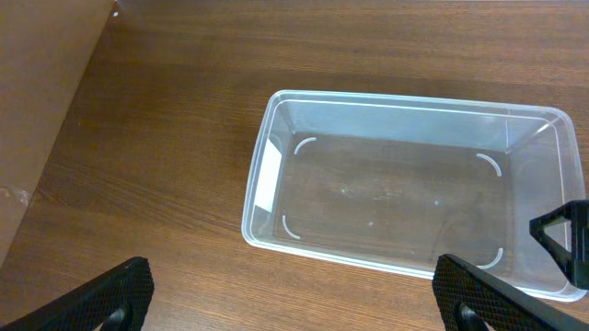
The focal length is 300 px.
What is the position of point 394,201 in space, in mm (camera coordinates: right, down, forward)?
(132, 47, 399)

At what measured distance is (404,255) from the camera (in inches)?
14.82

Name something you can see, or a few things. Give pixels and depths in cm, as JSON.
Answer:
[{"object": "container", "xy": [267, 179], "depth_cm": 37.2}]

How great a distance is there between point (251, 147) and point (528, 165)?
0.36 meters

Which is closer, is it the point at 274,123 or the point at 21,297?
the point at 274,123

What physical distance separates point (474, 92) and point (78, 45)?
70.2 cm

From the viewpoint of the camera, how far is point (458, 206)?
1.255 ft

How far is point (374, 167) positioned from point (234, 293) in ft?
0.84

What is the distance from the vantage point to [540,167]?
323 millimetres

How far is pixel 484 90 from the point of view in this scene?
42.5cm

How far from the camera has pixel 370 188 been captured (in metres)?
0.41

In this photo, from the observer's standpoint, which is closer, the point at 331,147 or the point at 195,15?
the point at 331,147

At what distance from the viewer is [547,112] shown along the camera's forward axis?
302 millimetres

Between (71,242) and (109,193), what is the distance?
0.307ft

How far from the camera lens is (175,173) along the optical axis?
473 millimetres

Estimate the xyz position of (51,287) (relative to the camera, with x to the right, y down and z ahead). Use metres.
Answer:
(-0.373, 0.185, 0.453)

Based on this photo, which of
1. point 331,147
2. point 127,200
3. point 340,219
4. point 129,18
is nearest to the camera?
point 340,219

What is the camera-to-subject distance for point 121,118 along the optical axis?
528 millimetres
